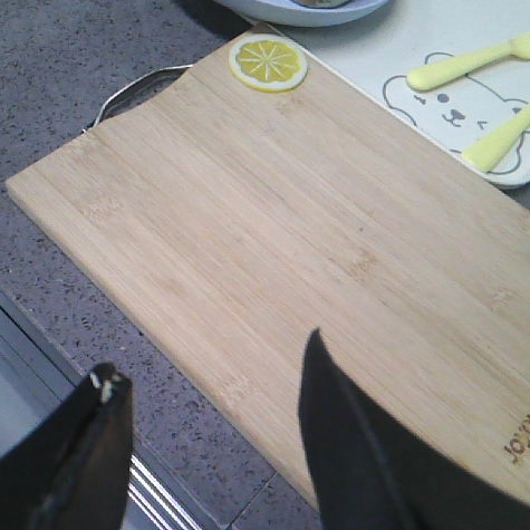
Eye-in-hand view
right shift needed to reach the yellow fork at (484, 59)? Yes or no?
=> yes
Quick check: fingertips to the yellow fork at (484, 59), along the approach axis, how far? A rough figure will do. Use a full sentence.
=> In the pointing direction, the distance still to close between the jaws and the yellow fork at (484, 59) is 0.38 metres.
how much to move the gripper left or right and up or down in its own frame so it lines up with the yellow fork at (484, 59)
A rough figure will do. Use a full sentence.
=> To center the yellow fork at (484, 59) on the tool axis, the gripper moves 0.22 metres to the right and 0.06 metres up.
